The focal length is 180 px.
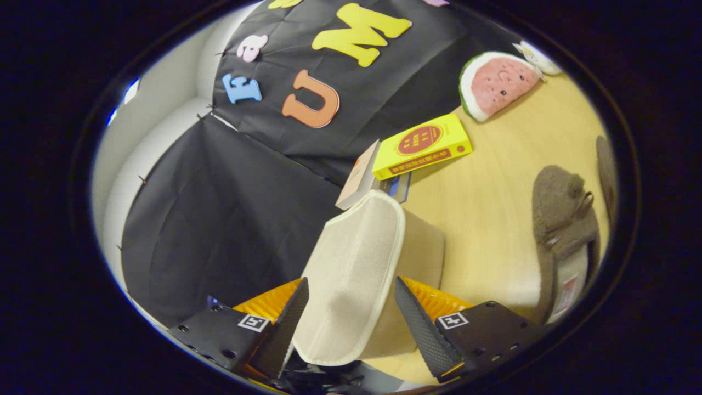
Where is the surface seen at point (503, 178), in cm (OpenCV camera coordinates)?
(25.2, -4.3, 22.1)

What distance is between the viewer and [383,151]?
1.710 ft

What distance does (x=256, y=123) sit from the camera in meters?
0.927

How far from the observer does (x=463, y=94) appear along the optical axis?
290 mm

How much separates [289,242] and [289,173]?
49.6 cm

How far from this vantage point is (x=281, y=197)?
102.8cm

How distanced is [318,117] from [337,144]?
19.9 centimetres

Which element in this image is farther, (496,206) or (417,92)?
(417,92)

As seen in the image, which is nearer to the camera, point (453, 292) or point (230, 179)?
point (453, 292)

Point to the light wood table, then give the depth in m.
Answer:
(482, 219), 0.230 m

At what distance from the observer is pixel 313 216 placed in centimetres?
106.2

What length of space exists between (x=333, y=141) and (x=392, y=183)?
0.551 metres

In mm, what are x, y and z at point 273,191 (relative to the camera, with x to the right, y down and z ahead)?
(-513, -65, 1022)

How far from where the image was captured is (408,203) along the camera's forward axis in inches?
17.54

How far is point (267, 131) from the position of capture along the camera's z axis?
3.120 ft

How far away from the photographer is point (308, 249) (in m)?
1.008

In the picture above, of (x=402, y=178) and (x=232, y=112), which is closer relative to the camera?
(x=402, y=178)

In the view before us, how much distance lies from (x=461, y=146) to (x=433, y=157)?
0.077 m
